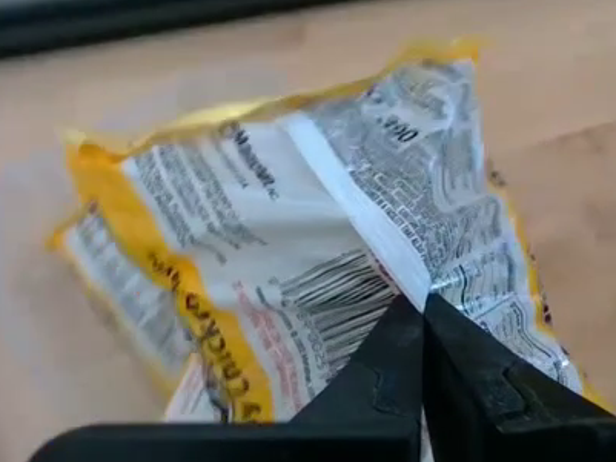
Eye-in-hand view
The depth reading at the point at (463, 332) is 79 mm.
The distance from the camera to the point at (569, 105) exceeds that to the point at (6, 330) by 47 mm.
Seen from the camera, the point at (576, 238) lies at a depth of 308 mm.
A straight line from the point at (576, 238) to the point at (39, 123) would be 322 mm long.
